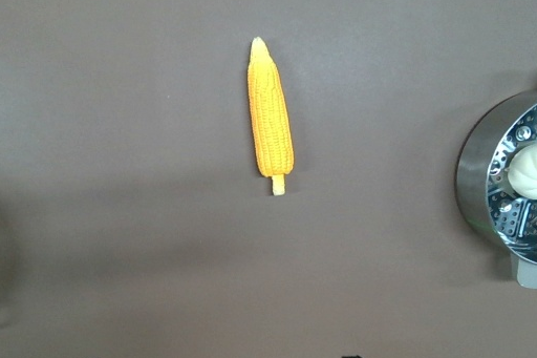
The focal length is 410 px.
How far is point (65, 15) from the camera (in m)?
0.533
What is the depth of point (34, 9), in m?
0.532
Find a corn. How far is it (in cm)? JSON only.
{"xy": [272, 134], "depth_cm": 53.3}
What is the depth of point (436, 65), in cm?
54.9
